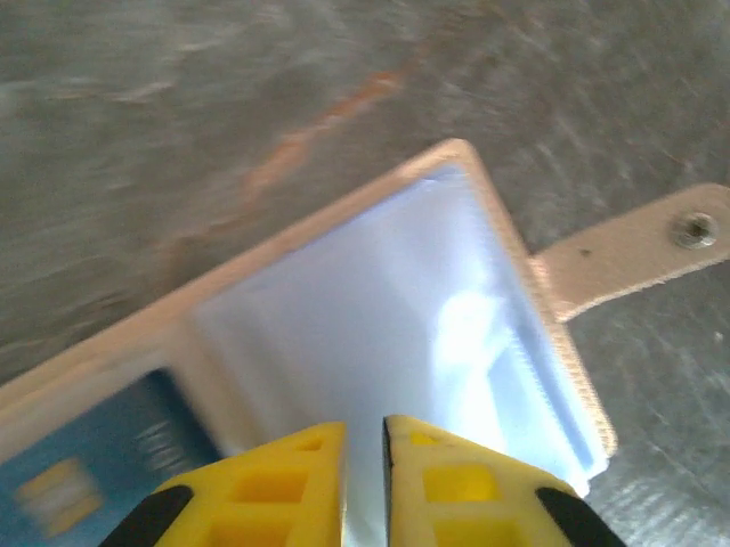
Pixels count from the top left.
- Distance of the card holder at 375,308 from the lens, in centimeters? Return JSON.
- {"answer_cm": 10.6}
- What's the camera depth reading for the point at 374,62, in centimeters? Return JSON.
- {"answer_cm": 11.8}
- Depth-wise, the point at 18,342 or the point at 518,129: which comes first? Return JSON.
- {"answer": "point at 18,342"}
- In this picture, how far from the camera is the point at 204,155, in centimeters? Return JSON.
- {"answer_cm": 10.0}
